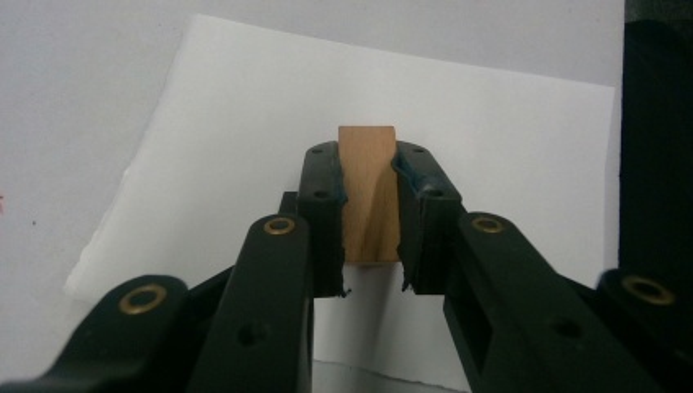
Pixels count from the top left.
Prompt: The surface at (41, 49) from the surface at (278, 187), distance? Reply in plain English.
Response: The surface at (278, 187) lies at a distance from the surface at (41, 49) of about 9.7 cm.

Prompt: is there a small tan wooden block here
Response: Yes

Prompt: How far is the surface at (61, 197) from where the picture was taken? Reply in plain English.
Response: From the lens, the surface at (61, 197) is about 11.1 cm away.

